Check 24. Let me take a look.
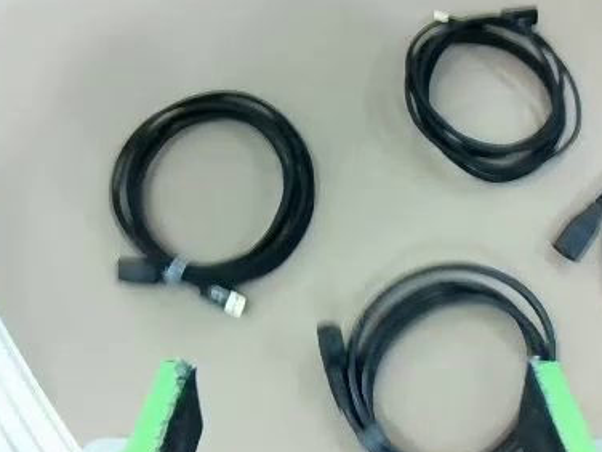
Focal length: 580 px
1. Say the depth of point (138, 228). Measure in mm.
413 mm.
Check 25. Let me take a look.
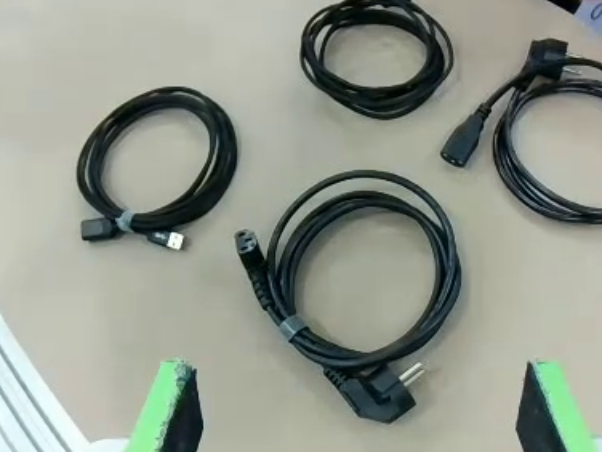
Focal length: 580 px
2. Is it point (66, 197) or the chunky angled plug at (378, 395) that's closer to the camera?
The chunky angled plug at (378, 395).
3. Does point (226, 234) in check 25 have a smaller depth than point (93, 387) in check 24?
No.
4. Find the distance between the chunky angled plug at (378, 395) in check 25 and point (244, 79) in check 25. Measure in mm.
328 mm.
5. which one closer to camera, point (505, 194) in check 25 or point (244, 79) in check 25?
Point (505, 194) in check 25.
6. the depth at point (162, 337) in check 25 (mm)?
445 mm.
